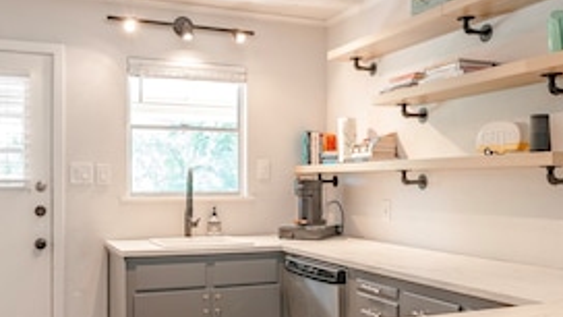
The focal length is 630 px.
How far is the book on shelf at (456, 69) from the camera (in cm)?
278.3
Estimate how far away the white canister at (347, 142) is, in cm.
388.7
